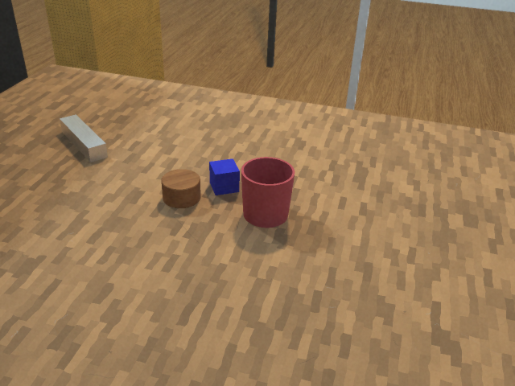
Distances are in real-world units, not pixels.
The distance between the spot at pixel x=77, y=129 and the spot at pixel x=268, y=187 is 12.8 inches.
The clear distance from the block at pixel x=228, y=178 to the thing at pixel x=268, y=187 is 1.0 inches.
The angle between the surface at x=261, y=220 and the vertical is 4 degrees.
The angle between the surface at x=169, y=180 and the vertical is 90 degrees.
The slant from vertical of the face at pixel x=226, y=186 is 0 degrees.
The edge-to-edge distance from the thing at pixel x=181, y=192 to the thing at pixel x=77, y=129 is 4.8 inches.
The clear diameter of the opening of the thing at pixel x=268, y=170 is 2.2 inches.
